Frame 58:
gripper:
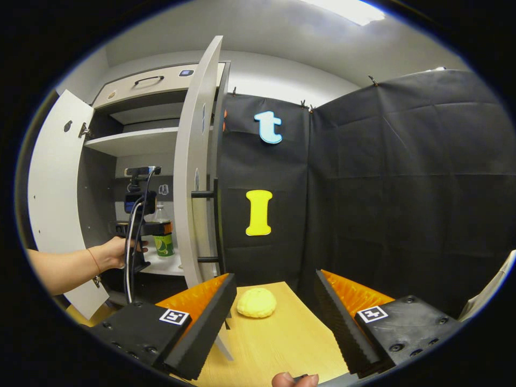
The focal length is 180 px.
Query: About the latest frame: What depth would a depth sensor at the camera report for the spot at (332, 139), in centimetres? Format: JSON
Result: {"value_cm": 104.6}
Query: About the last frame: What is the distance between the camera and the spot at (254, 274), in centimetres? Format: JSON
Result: {"value_cm": 114.2}
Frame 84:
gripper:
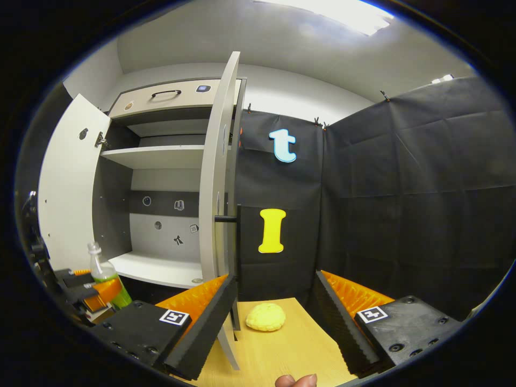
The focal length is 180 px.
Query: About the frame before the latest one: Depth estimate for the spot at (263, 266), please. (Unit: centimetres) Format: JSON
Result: {"value_cm": 116.3}
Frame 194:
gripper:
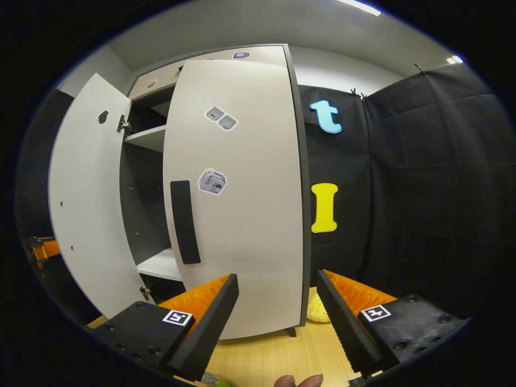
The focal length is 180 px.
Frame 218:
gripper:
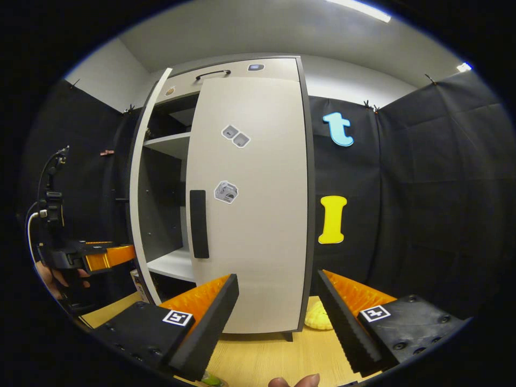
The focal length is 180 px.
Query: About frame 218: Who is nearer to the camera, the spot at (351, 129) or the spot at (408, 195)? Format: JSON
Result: {"value": "spot at (408, 195)"}
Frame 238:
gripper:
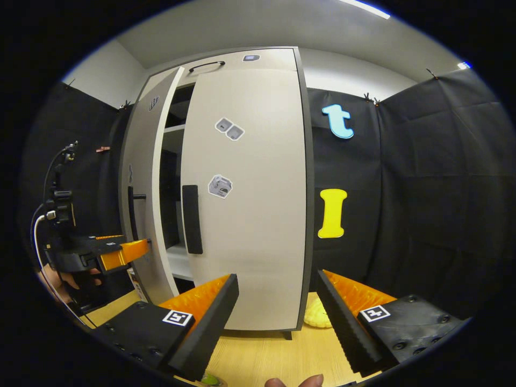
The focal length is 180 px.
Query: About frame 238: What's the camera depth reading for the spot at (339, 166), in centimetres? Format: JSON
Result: {"value_cm": 100.6}
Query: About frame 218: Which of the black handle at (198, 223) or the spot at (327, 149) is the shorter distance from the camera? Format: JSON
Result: {"value": "black handle at (198, 223)"}
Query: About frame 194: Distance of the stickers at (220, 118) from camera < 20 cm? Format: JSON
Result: {"value": false}
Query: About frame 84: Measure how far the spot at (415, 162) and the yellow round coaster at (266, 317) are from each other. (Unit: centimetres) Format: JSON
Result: {"value_cm": 104.8}
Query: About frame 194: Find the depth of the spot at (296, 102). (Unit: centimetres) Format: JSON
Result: {"value_cm": 33.9}
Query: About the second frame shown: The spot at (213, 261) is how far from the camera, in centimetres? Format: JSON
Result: {"value_cm": 19.2}
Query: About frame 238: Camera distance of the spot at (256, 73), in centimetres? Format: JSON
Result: {"value_cm": 34.9}
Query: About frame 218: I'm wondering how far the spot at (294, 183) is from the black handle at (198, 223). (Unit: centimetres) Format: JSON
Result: {"value_cm": 21.7}
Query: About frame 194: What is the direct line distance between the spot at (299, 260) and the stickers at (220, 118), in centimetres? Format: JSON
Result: {"value_cm": 36.6}
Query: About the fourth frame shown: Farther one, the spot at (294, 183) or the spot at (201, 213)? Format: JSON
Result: {"value": "spot at (294, 183)"}
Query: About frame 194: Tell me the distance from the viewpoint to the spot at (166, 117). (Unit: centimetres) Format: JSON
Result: {"value_cm": 63.1}
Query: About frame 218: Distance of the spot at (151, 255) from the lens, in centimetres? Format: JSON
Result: {"value_cm": 49.0}
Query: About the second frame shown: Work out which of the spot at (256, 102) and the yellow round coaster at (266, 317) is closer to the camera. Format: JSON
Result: {"value": "yellow round coaster at (266, 317)"}
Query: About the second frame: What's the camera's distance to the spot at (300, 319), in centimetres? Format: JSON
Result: {"value_cm": 59.7}
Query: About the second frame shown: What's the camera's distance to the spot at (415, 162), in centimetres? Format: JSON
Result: {"value_cm": 54.5}
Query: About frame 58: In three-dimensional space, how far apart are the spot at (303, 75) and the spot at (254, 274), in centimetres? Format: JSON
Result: {"value_cm": 229.1}
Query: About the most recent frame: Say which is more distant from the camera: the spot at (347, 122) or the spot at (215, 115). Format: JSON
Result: {"value": "spot at (347, 122)"}
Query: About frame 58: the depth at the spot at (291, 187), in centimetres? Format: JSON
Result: {"value_cm": 124.8}
